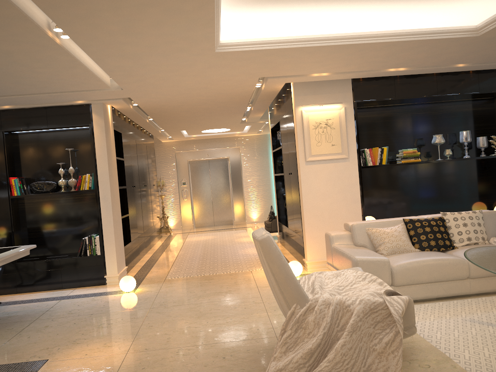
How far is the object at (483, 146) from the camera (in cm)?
661.5
